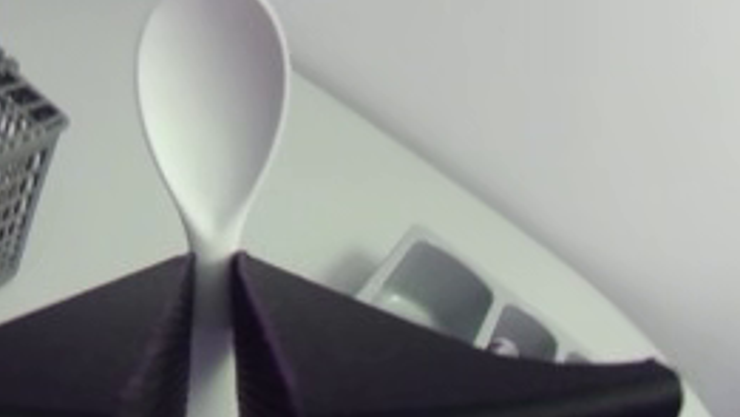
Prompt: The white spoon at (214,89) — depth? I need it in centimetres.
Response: 10.3 centimetres

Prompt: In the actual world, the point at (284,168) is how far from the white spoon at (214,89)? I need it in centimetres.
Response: 47.9 centimetres

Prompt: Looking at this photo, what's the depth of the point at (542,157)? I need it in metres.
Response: 0.713 metres

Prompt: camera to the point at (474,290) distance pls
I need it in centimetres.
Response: 48.7 centimetres

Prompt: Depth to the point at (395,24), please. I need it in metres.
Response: 0.709 metres

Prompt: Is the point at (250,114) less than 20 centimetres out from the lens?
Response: yep

